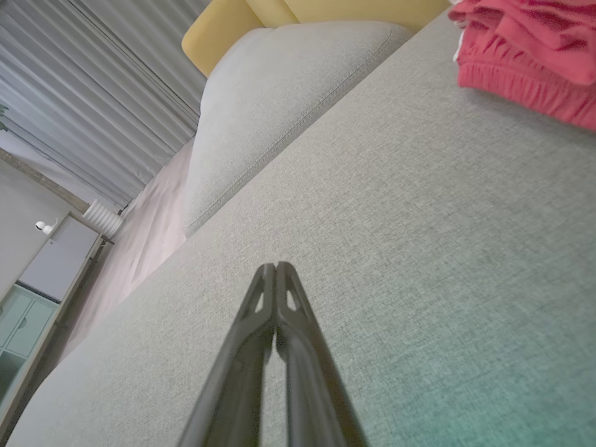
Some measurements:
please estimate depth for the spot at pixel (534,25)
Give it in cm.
13.4 centimetres
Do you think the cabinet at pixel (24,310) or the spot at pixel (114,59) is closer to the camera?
the cabinet at pixel (24,310)
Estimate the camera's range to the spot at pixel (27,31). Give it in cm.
275.9 centimetres
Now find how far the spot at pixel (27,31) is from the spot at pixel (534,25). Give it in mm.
4154 millimetres
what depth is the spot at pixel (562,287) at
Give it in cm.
11.3 centimetres
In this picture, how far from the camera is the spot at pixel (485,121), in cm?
18.4 centimetres
